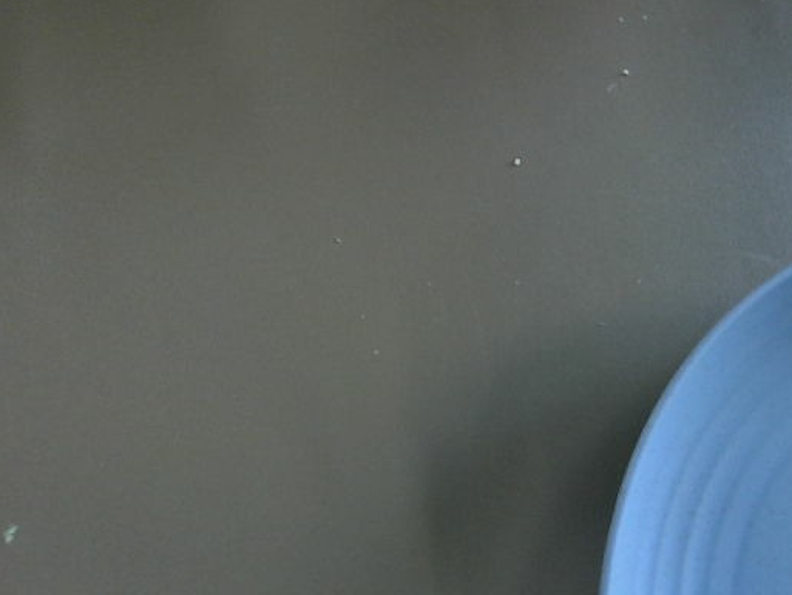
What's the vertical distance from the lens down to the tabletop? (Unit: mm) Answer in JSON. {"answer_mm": 207}
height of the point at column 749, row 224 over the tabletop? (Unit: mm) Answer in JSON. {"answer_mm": 0}
